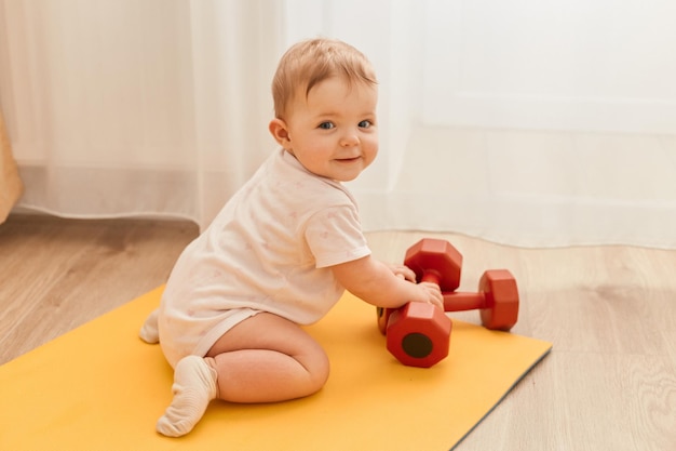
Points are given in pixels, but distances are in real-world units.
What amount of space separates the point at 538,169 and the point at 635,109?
7.8 inches

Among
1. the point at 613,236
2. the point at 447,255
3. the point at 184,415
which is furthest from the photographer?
the point at 613,236

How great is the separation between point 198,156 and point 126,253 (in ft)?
0.74

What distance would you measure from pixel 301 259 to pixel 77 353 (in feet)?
1.20

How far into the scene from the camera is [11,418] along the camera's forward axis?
3.78 ft

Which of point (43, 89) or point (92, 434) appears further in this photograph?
point (43, 89)

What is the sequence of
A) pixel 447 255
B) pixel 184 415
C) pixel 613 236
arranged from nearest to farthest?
pixel 184 415
pixel 447 255
pixel 613 236

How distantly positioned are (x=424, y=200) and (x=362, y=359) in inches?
21.5

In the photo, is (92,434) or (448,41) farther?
(448,41)

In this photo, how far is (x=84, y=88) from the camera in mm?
1798

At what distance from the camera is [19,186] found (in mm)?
1836

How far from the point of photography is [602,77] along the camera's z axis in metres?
1.61

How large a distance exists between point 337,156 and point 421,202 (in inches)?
23.5

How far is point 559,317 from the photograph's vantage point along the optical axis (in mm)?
1462

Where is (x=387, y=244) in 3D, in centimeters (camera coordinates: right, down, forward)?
(9, 4, 174)

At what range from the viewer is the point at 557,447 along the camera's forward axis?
3.64 ft

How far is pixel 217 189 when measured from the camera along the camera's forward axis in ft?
5.71

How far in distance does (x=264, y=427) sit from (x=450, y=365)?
0.97 feet

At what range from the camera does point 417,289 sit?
1.30 meters

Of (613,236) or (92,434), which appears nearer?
(92,434)

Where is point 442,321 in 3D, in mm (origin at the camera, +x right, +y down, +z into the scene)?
(141, 130, 1244)

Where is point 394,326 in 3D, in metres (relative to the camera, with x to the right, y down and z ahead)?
(0.08, 0.14, 1.25)

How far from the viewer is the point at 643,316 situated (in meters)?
1.46
